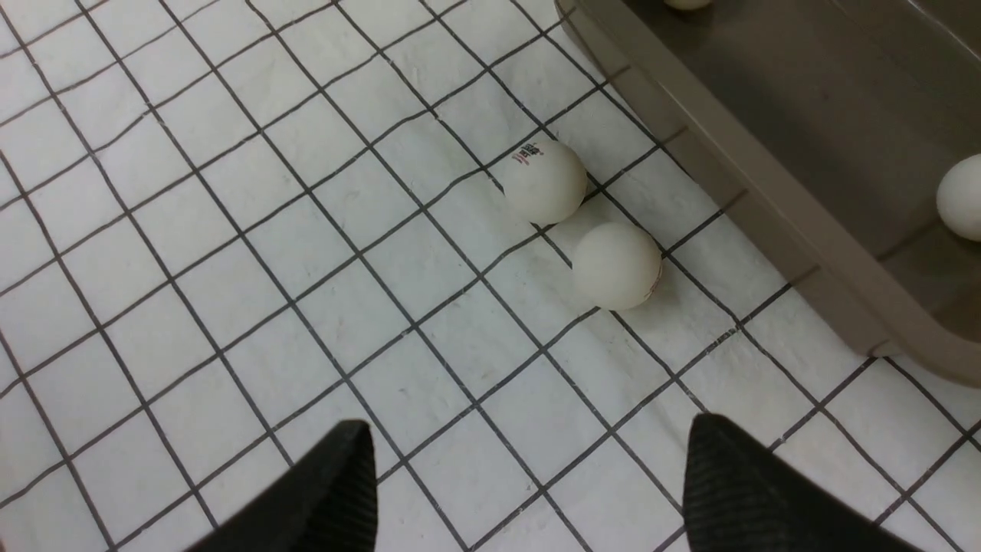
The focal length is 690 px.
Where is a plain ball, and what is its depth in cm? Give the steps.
Location: (618, 254)
Opposite edges: (583, 238), (651, 293)
Span in the image = sqrt((651 - 583)^2 + (293 - 238)^2) = 87 px
Actual span: about 3.9 cm
Depth = focal length * actual span / span in the image = 690 * 3.9 / 87 = 30.9 cm
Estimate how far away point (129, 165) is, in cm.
37.0
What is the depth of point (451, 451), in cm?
30.6
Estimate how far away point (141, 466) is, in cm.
31.1
